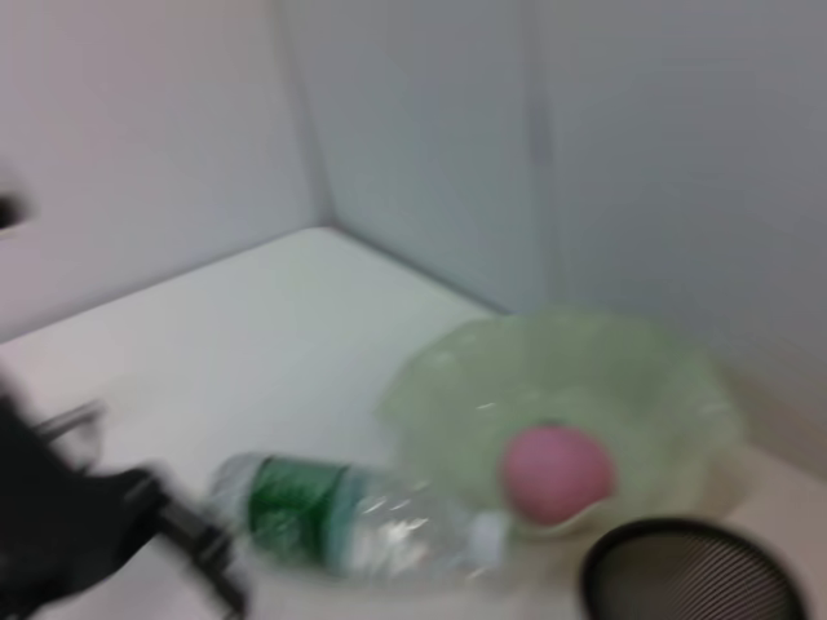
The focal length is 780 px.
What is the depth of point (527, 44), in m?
0.53
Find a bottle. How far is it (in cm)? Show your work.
Location: (359, 523)
Edge pixels: (347, 578), (368, 469)
Apparent span = sqrt((368 - 347)^2 + (578 - 469)^2) = 111 px
Physical span ≈ 5.9 cm
Depth = focal length * physical span / apparent span = 780 * 5.9 / 111 = 41.5 cm
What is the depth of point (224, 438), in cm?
58.7
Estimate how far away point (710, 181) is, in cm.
45.3
